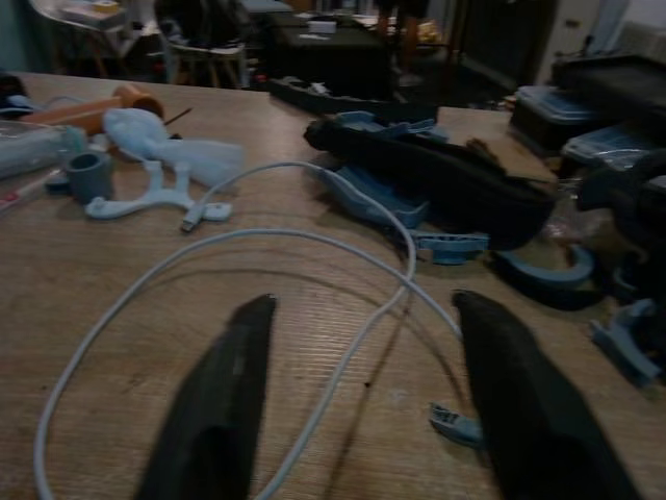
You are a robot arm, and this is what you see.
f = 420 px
1. Is it the point at (335,259) or the point at (96,453) that's closer to the camera?
point at (96,453)
2. What's nearer the camera in this picture, the point at (47,294) or the point at (81,155)?
point at (47,294)
3. The point at (227,149) to the point at (47,294), how far in centimeters? No need to be exact. Number only.
17
4. What's the depth of the point at (172,220) in this frame in centimeters? No need to be exact. Number only.
31
